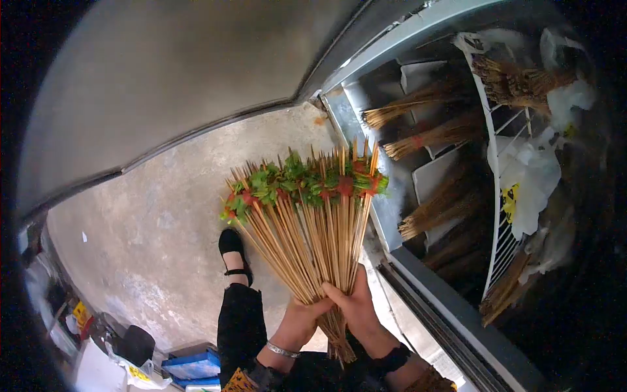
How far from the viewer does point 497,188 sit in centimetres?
17.7

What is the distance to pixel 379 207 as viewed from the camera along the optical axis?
560 millimetres

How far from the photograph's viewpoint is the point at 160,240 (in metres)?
0.600

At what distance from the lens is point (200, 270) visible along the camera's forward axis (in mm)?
662

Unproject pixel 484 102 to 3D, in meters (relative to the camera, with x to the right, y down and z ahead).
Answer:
(0.166, -0.107, 0.134)

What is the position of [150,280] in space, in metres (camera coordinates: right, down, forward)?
(-0.764, 0.322, 0.599)

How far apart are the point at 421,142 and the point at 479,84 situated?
0.347 meters

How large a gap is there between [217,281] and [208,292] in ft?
0.268

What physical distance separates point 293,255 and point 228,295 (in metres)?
0.377

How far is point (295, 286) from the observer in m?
0.304

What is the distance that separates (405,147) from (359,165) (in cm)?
23.7

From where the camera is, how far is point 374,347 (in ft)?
0.872

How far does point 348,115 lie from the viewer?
43.9cm

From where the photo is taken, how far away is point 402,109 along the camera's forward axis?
420 mm

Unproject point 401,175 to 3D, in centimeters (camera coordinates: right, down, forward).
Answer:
(23.5, -9.7, 56.9)

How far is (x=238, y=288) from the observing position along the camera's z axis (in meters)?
0.554
